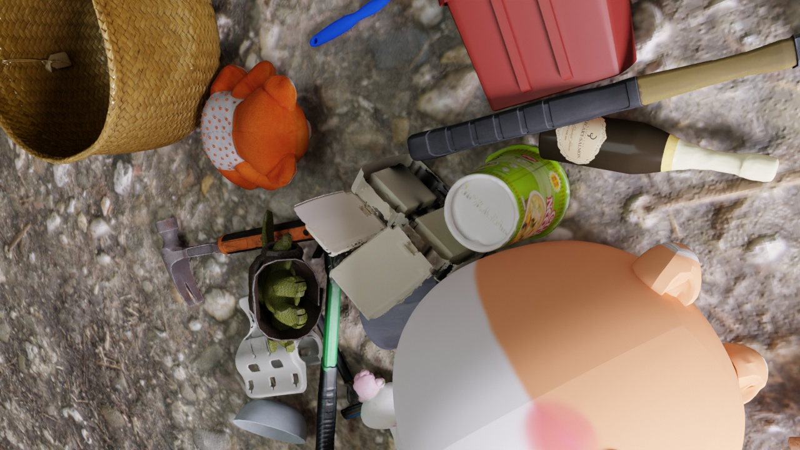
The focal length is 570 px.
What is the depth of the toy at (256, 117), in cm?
70.3
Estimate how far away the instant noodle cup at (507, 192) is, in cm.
53.9
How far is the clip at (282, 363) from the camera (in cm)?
80.0
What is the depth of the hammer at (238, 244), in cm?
80.7
